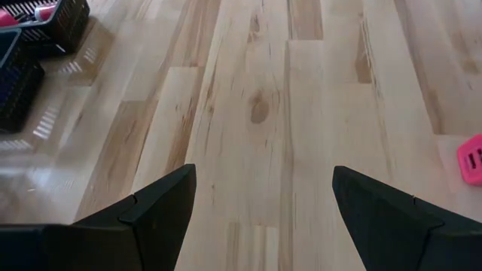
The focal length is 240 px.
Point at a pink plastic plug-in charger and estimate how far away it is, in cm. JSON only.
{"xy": [469, 151], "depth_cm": 18.9}
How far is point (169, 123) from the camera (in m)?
0.249
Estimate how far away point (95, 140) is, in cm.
24.8
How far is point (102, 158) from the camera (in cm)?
23.7
